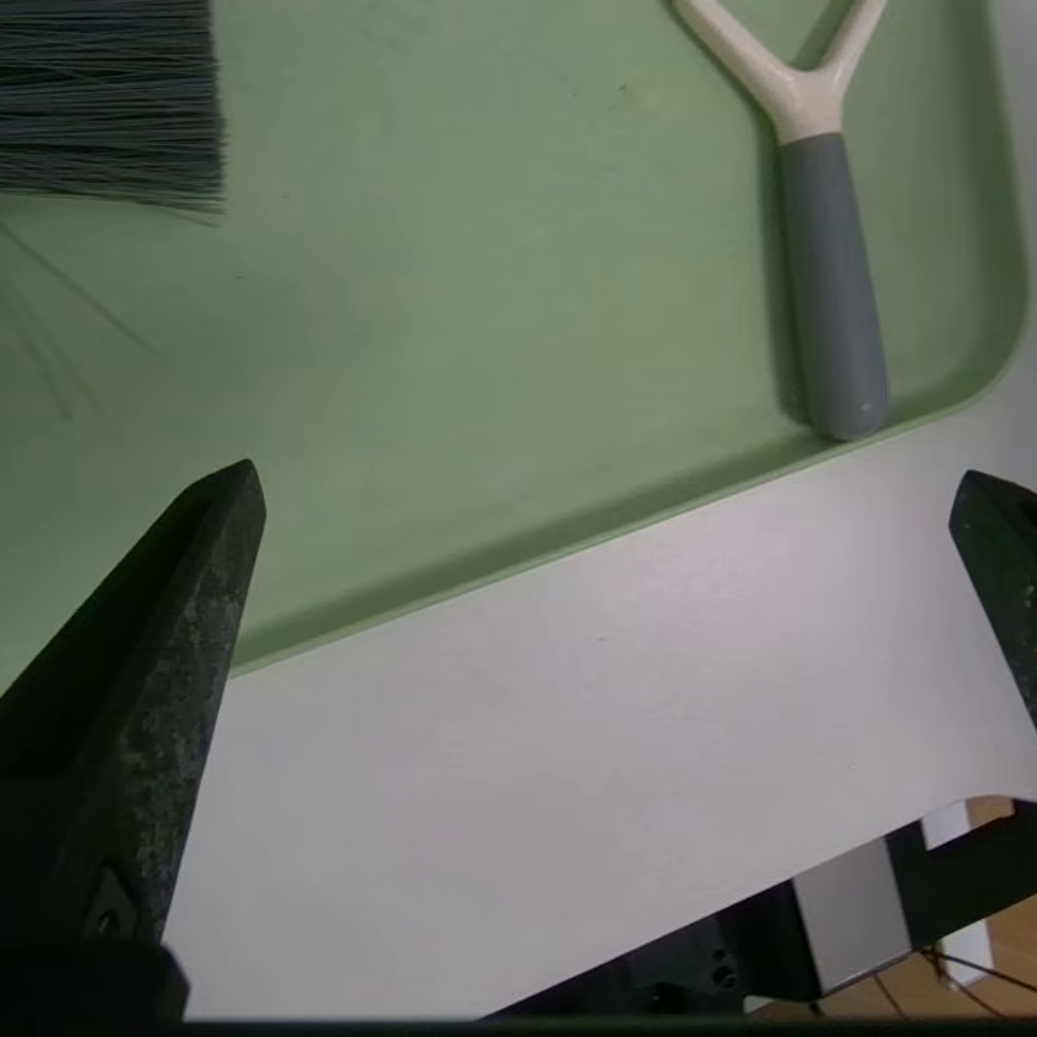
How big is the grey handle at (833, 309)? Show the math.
Physical span ≈ 8.5 cm
Edges: (807, 138), (854, 438)
Span in the image = √((854 − 807)² + (438 − 138)²) = 304 px
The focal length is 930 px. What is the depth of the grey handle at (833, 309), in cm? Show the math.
Depth = focal length × physical span ÷ span in the image = 930 × 8.5 ÷ 304 = 26.0 cm
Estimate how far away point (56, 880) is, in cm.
6.7
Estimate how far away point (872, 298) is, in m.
0.27
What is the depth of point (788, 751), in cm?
30.7
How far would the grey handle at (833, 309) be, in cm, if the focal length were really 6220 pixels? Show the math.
Depth = focal length × physical span ÷ span in the image = 6220 × 8.5 ÷ 304 = 173.9 cm
